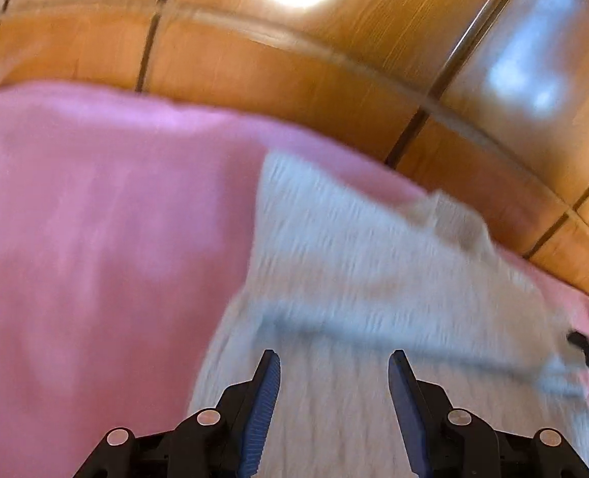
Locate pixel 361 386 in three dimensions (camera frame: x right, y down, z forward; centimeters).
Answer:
(3.8, 8.6, 16.3)

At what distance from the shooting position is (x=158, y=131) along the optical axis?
29.0 centimetres

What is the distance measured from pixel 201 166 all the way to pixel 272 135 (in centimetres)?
10.6

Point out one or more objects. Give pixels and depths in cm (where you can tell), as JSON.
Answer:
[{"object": "white ribbed knit garment", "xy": [336, 268]}, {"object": "glossy wooden wardrobe", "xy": [336, 55], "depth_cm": 33.2}, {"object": "pink bedspread", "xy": [71, 258], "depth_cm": 16.3}]

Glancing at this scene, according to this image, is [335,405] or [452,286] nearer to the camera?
[335,405]

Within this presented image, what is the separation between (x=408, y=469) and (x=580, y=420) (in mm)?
273

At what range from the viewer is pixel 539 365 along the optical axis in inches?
8.29

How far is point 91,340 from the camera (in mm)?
135

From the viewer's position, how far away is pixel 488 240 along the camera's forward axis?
30.8 cm

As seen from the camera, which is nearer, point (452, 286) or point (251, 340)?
point (251, 340)

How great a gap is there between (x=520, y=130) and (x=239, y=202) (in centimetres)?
40.6

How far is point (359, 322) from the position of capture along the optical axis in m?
0.19

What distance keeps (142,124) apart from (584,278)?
2.970 ft

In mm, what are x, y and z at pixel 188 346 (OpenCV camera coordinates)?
(-59, 56, 155)

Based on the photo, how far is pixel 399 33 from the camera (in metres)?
0.31

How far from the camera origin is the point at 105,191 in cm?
21.1

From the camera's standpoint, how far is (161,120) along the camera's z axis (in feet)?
1.00
